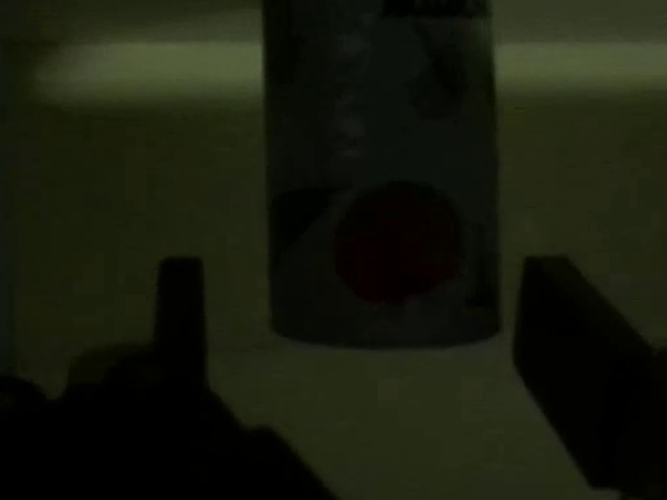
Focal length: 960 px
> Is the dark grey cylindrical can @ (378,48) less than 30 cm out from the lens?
yes
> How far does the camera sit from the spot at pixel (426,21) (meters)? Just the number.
0.155
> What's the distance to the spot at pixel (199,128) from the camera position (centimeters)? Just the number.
50.6
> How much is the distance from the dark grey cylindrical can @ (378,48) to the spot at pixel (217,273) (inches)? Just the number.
14.6
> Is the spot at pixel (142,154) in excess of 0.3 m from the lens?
yes
